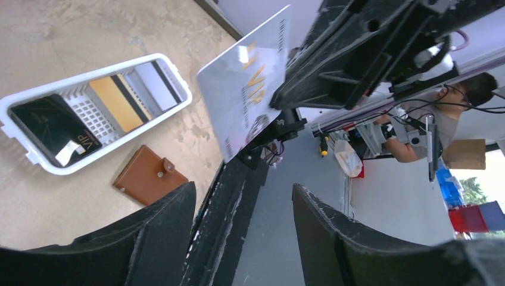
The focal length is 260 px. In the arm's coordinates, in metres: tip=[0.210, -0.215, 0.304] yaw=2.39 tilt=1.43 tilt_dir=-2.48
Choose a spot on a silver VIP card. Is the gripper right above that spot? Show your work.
Silver VIP card: pixel (244, 114)
Going straight down, the gripper lands at: (80, 242)
Error right in the picture ≈ -0.020 m (measured parallel to the ground, though from here the point appears right of the landing spot)
Error up in the picture ≈ 0.032 m
Picture right, in the arm's axes = (cos(yaw), sin(yaw)) = (cos(2.39), sin(2.39)) = (-0.731, 0.683)
Picture up, in the arm's axes = (-sin(yaw), cos(yaw)) = (-0.683, -0.731)
Move = error right × picture right + error up × picture up = -0.020 × (-0.731, 0.683) + 0.032 × (-0.683, -0.731) = (-0.007, -0.037) m
Goal = tip + move = (0.210, -0.215) + (-0.007, -0.037) = (0.203, -0.252) m
Distance to move = √((-0.007)² + (-0.037)²) = 0.038 m
Lined up (within 0.02 m)? 0.038 ≥ 0.02, so no
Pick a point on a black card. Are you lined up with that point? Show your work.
Black card: pixel (50, 125)
Going straight down, the gripper lands at: (80, 242)
Error right in the picture ≈ -0.080 m
Error up in the picture ≈ 0.121 m
Picture right, in the arm's axes = (cos(yaw), sin(yaw)) = (cos(2.39), sin(2.39)) = (-0.731, 0.683)
Picture up, in the arm's axes = (-sin(yaw), cos(yaw)) = (-0.683, -0.731)
Move = error right × picture right + error up × picture up = -0.080 × (-0.731, 0.683) + 0.121 × (-0.683, -0.731) = (-0.024, -0.143) m
Goal = tip + move = (0.210, -0.215) + (-0.024, -0.143) = (0.186, -0.358) m
Distance to move = √((-0.024)² + (-0.143)²) = 0.145 m
Lined up (within 0.02 m)? 0.145 ≥ 0.02, so no
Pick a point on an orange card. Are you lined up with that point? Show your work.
Orange card: pixel (117, 95)
Going straight down, the gripper lands at: (80, 242)
Error right in the picture ≈ -0.023 m (measured parallel to the ground, though from here the point appears right of the landing spot)
Error up in the picture ≈ 0.205 m
Picture right, in the arm's axes = (cos(yaw), sin(yaw)) = (cos(2.39), sin(2.39)) = (-0.731, 0.683)
Picture up, in the arm's axes = (-sin(yaw), cos(yaw)) = (-0.683, -0.731)
Move = error right × picture right + error up × picture up = -0.023 × (-0.731, 0.683) + 0.205 × (-0.683, -0.731) = (-0.123, -0.166) m
Goal = tip + move = (0.210, -0.215) + (-0.123, -0.166) = (0.087, -0.381) m
Distance to move = √((-0.123)² + (-0.166)²) = 0.207 m
Lined up (within 0.02 m)? 0.207 ≥ 0.02, so no
